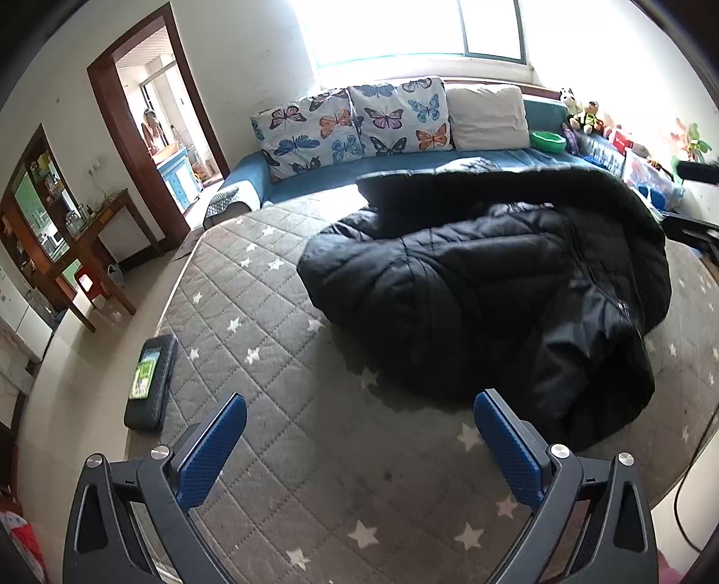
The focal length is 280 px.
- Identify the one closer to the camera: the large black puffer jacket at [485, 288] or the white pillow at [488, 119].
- Closer: the large black puffer jacket
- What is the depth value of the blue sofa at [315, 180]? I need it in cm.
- Somewhere near 126.7 cm.
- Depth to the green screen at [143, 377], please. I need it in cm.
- Its depth is about 31.7 cm.
